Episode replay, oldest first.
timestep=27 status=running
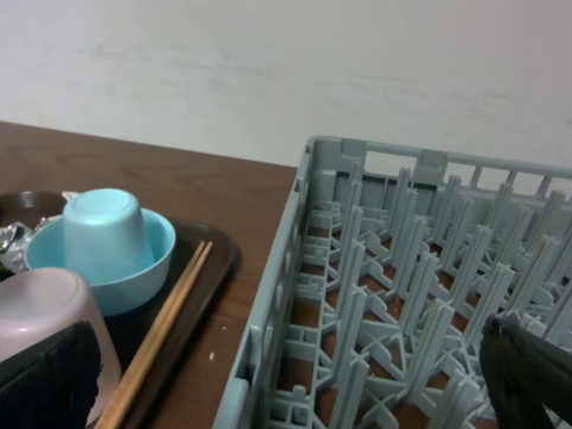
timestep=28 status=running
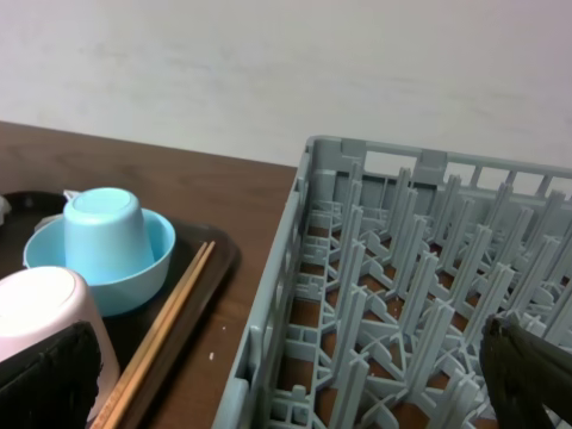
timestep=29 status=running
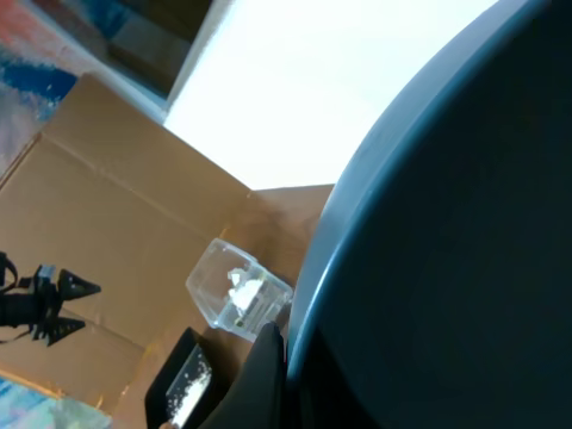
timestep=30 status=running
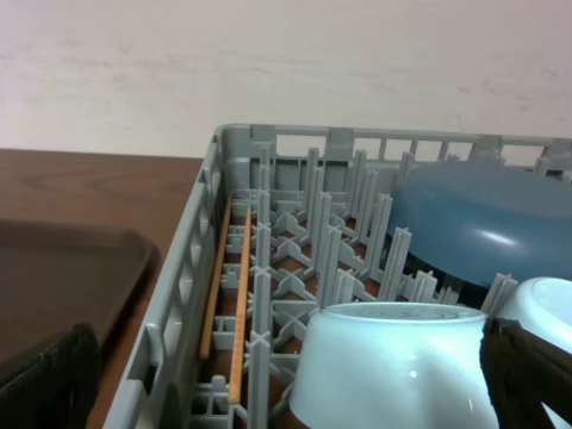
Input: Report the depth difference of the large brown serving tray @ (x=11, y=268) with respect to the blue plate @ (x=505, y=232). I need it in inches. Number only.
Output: 3.4
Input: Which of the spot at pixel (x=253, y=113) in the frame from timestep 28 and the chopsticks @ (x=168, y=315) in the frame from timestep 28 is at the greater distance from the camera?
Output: spot at pixel (x=253, y=113) in the frame from timestep 28
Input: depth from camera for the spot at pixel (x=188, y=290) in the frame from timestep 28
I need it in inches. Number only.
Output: 13.5
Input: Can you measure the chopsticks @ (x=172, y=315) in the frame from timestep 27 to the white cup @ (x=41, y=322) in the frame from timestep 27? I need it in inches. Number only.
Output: 4.7
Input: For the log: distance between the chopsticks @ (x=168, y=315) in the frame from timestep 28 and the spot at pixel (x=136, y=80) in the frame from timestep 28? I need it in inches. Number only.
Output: 17.3
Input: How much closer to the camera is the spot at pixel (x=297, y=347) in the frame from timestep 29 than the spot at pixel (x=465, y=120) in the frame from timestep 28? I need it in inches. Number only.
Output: 18.6
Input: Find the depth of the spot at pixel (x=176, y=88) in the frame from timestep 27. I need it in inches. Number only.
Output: 23.7
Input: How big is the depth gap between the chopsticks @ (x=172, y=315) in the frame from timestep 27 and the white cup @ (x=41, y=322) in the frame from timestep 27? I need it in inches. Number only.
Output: 4.3
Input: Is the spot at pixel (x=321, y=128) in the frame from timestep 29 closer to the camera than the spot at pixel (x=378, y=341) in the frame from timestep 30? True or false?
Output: false
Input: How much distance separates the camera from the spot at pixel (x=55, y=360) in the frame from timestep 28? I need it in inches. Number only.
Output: 3.1
